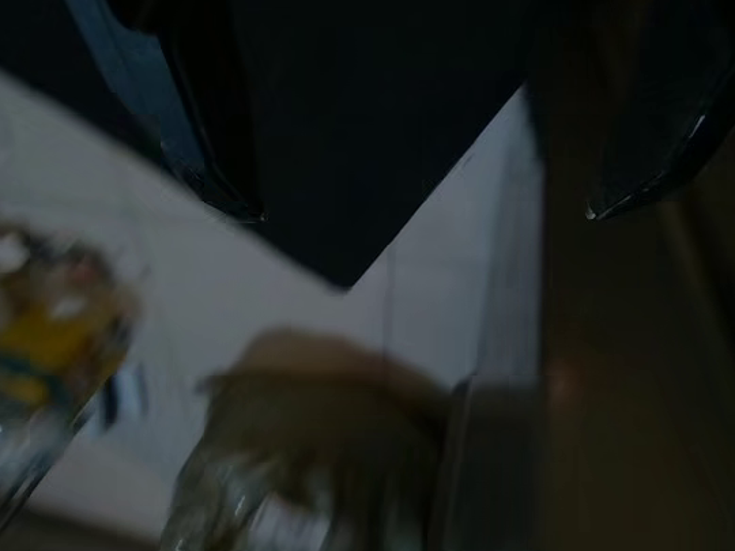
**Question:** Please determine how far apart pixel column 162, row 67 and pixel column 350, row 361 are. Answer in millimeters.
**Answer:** Roughly 923 mm.

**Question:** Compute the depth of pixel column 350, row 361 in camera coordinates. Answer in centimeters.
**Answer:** Maybe 98 cm.

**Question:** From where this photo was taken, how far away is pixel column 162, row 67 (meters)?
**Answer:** It's 0.07 m away.

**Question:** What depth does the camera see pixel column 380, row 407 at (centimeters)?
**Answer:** Somewhere near 95 cm.

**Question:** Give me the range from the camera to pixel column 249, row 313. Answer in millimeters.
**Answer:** Looks like 944 mm.

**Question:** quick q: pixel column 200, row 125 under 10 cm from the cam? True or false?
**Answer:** True

